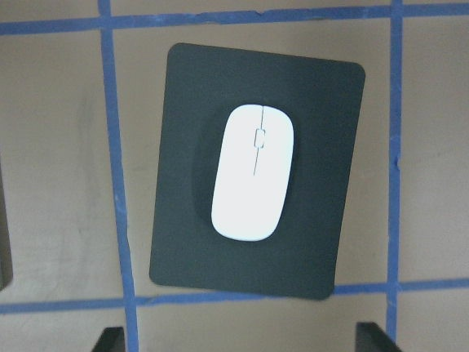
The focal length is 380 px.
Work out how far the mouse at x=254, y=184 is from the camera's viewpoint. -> about 30.8 centimeters
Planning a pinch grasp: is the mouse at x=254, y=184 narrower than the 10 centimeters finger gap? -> yes
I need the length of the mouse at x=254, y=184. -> about 11.1 centimeters
